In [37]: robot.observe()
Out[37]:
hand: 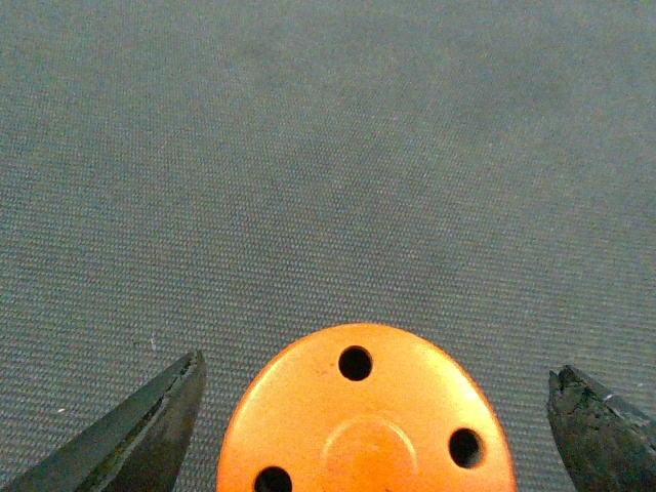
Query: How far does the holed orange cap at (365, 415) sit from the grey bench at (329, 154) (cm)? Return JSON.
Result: {"estimate_cm": 13.1}
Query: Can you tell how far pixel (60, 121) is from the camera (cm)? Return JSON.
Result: {"estimate_cm": 18.1}
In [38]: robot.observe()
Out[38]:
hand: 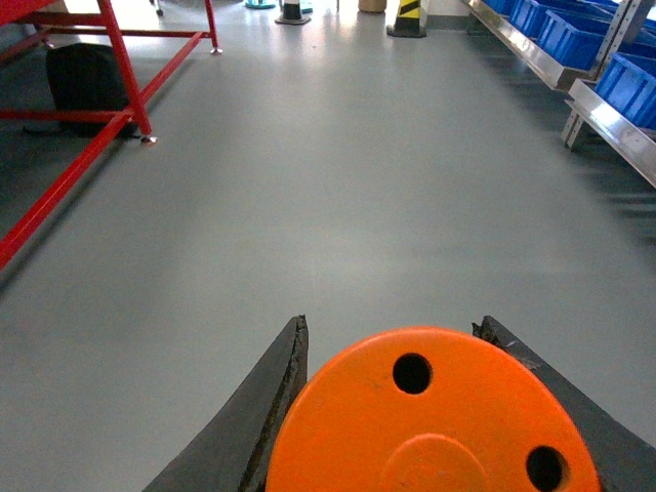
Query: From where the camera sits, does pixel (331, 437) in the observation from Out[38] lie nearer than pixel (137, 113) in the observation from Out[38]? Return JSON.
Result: {"estimate": true}
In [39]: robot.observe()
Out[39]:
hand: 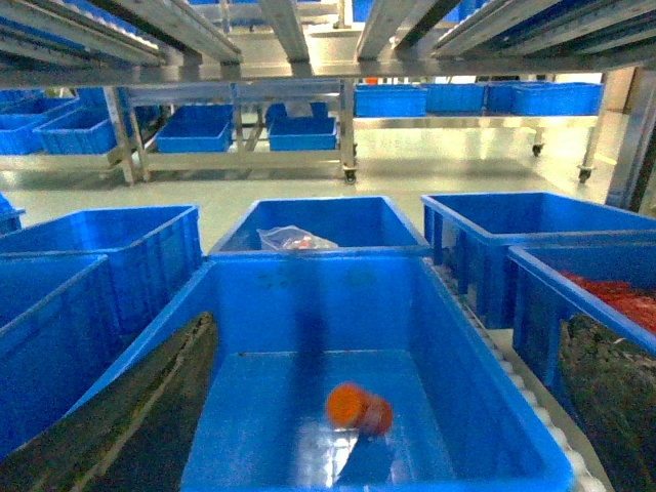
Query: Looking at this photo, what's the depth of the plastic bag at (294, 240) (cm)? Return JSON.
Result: {"estimate_cm": 80.4}
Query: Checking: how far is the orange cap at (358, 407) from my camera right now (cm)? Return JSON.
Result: {"estimate_cm": 46.9}
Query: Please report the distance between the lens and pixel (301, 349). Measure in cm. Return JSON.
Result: {"estimate_cm": 63.6}
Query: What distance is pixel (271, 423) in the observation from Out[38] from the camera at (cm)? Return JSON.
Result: {"estimate_cm": 6.8}
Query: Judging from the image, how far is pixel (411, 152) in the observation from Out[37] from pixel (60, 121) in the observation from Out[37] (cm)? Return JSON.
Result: {"estimate_cm": 15.7}
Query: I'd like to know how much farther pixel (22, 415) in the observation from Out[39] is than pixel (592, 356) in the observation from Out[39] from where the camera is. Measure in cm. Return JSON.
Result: {"estimate_cm": 33.8}
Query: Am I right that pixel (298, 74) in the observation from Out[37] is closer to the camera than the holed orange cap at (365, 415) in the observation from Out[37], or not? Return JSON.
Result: {"estimate": false}
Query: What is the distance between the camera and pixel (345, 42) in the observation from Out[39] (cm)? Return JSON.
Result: {"estimate_cm": 85.0}
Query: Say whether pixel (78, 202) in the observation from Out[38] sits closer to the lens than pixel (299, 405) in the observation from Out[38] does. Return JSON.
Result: {"estimate": false}
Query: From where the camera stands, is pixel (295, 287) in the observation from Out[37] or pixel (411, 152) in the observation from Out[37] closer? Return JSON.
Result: {"estimate": "pixel (295, 287) in the observation from Out[37]"}
